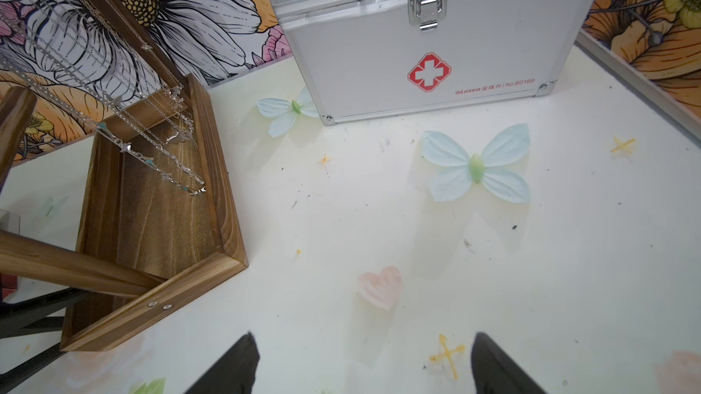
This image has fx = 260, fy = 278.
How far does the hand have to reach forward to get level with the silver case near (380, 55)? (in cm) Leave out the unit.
21.1
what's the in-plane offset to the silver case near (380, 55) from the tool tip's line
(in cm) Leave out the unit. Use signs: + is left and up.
-1.4, +9.0
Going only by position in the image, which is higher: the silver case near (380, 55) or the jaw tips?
the silver case near (380, 55)
